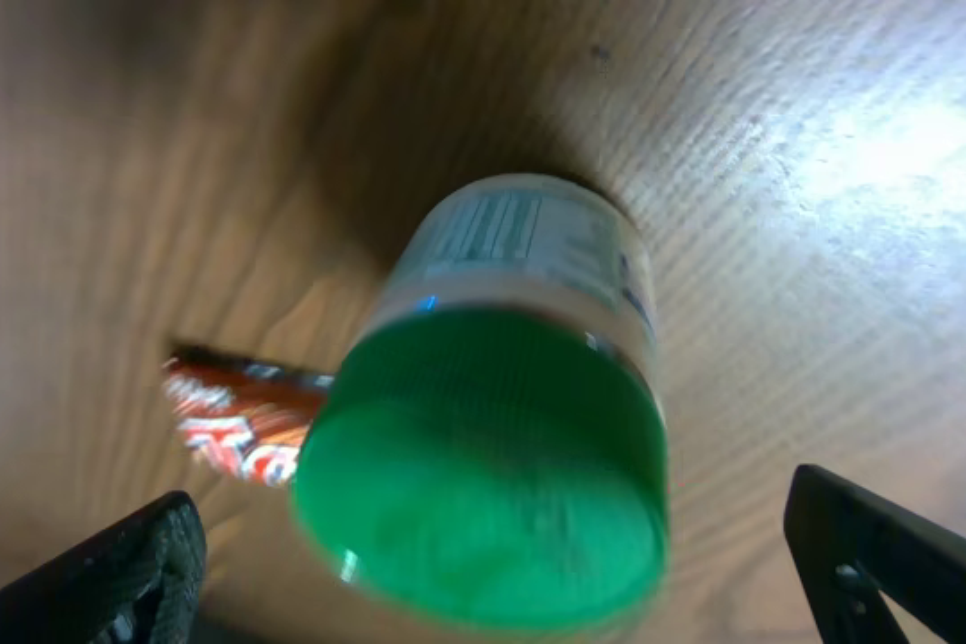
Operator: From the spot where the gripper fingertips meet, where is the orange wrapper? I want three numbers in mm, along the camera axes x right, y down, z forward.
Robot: (-80, -7, 105)
